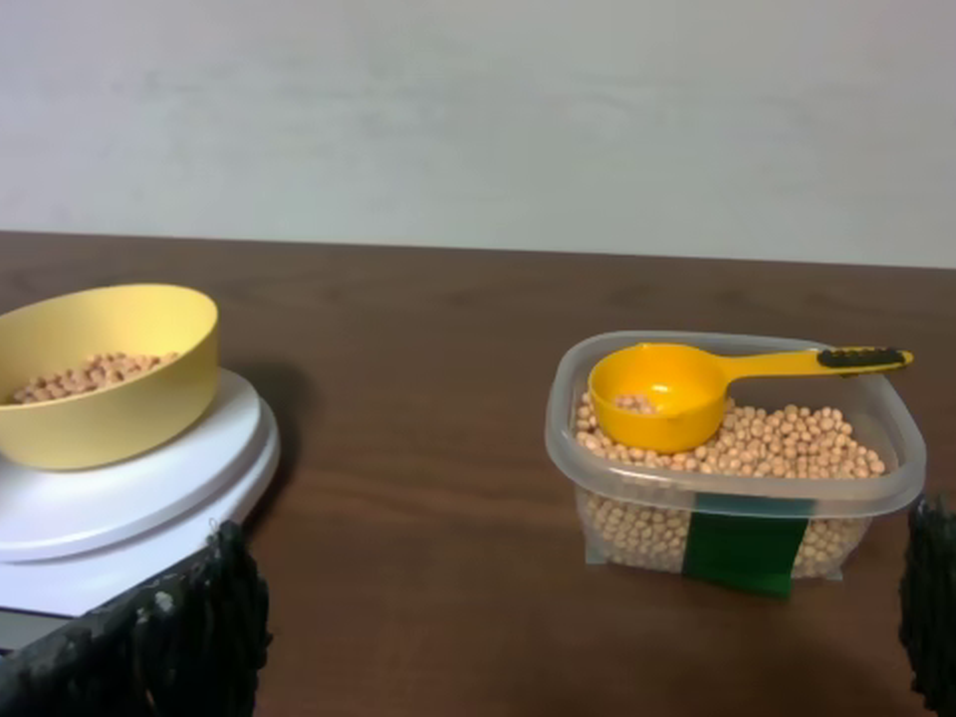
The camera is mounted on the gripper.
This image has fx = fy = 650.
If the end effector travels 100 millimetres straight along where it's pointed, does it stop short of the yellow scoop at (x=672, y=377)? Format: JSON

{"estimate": true}

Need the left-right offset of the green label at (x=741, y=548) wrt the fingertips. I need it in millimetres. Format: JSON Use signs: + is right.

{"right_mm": 73}

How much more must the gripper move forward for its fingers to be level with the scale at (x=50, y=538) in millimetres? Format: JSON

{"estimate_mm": 135}

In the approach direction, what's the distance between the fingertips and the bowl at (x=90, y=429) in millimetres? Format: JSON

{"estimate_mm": 165}

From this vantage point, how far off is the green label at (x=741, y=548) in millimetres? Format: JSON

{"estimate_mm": 270}

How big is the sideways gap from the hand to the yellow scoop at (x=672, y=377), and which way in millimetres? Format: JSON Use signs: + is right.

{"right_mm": 52}

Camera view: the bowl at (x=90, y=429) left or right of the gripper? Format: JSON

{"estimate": "left"}

